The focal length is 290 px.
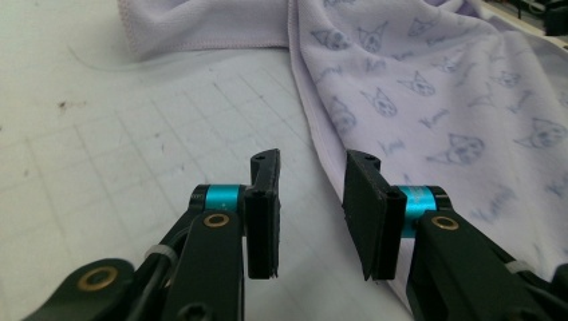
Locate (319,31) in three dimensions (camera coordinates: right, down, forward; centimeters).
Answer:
(2.4, -8.7, 19.5)

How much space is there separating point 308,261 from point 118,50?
178 millimetres

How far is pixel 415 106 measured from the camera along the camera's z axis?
0.189 metres

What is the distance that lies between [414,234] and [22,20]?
0.259 metres

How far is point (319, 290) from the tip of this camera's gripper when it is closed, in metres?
0.046

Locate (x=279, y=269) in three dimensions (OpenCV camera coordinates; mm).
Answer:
(-2, 45, 120)

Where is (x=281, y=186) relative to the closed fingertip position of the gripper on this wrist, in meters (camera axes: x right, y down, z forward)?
(-0.011, 0.006, 0.032)

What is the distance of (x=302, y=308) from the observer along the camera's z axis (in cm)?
11.2

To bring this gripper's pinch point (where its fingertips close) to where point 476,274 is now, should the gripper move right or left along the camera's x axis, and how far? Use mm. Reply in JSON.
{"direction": "right", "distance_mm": 25}

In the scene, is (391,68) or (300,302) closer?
(300,302)

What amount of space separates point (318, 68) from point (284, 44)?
0.056m

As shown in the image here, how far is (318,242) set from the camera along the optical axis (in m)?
0.131

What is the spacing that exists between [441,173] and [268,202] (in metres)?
0.123

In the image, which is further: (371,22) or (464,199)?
(371,22)

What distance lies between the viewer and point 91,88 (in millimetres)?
162

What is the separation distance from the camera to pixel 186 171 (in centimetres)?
14.0

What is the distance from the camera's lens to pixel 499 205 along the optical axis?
0.135 metres

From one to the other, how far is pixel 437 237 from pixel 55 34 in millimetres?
241

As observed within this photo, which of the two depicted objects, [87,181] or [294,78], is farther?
[294,78]

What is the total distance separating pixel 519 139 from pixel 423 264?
0.171 m

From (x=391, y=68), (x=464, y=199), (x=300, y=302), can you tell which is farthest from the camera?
(x=391, y=68)

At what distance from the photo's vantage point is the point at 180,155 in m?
0.146

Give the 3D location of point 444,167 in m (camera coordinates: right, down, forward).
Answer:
(0.089, 0.004, 0.160)

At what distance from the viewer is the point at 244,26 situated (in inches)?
8.28

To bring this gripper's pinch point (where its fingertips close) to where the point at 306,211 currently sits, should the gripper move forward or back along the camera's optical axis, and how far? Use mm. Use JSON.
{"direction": "forward", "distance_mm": 26}

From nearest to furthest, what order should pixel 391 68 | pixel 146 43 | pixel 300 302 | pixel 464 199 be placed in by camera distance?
pixel 300 302 → pixel 464 199 → pixel 146 43 → pixel 391 68

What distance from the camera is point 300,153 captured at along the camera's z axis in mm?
163
